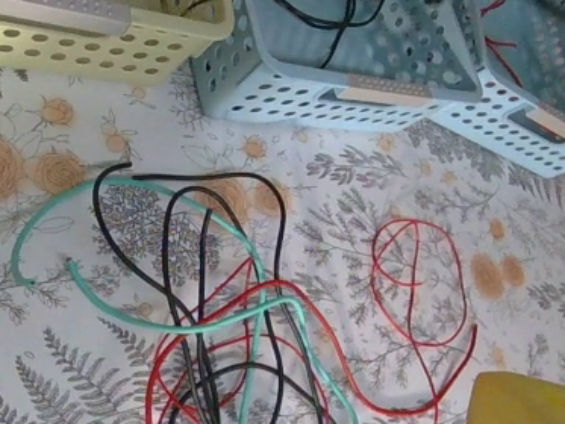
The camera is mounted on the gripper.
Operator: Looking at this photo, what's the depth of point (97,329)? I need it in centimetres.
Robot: 30.6
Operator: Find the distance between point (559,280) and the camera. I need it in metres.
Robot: 0.588
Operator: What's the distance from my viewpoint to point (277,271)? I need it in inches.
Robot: 15.2
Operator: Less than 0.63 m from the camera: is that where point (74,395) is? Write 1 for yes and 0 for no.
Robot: 1
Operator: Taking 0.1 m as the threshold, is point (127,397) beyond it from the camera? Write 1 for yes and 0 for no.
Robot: 1
